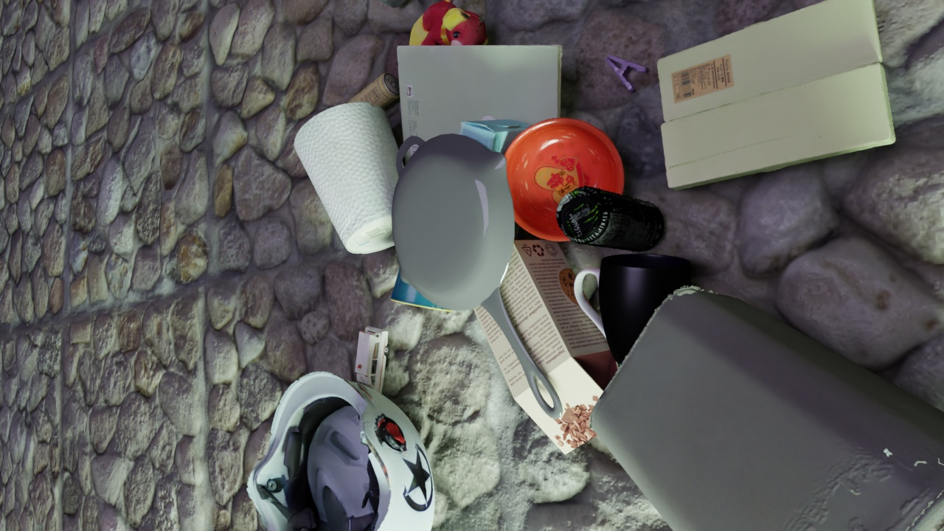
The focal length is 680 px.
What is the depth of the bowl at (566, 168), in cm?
72.1
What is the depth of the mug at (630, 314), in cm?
66.3
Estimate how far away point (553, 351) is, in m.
0.679
